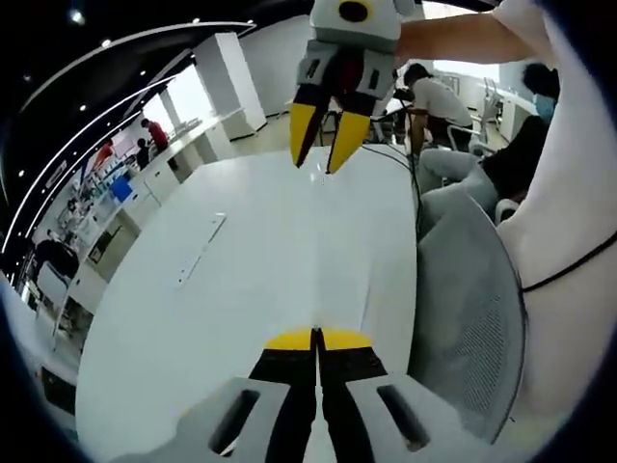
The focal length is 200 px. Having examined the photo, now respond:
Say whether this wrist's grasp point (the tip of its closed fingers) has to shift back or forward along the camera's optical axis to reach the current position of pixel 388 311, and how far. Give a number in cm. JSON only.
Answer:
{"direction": "forward", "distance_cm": 20.6}

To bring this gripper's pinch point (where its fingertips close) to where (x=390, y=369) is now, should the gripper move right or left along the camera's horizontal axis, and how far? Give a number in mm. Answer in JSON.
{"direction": "right", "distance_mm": 126}

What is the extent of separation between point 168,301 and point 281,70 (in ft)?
16.574

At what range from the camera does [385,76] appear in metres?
0.124

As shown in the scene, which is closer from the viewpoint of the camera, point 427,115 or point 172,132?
point 427,115

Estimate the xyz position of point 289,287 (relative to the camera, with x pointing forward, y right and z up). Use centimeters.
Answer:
(41.2, -5.1, -11.5)

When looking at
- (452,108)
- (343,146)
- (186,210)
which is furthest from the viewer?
(452,108)

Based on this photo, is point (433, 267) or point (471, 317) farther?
point (433, 267)

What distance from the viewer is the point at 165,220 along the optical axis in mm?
775

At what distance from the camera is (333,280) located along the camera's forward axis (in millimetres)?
401

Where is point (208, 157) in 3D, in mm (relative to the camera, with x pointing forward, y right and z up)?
(2744, -1652, 1168)

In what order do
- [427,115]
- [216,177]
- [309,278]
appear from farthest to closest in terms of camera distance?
[427,115], [216,177], [309,278]

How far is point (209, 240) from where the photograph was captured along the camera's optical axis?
0.581 m

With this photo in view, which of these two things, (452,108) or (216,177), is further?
(452,108)

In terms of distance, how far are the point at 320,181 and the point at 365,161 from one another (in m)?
0.187

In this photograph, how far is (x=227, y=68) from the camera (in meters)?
2.746

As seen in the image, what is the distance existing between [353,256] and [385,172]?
0.339 m

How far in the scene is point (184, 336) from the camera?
370mm

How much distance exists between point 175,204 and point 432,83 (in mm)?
2065

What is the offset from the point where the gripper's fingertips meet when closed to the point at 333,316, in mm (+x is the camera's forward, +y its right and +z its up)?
(225, 37, -103)

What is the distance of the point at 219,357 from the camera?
0.327 meters

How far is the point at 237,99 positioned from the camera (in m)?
3.265

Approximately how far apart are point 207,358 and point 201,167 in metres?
1.151

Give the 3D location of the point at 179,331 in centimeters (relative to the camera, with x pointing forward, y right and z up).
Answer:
(38.1, -33.3, -24.5)

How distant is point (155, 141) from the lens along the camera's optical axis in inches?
117.94

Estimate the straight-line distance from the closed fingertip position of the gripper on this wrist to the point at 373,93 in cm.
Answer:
16.5

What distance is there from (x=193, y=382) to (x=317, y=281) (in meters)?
0.364
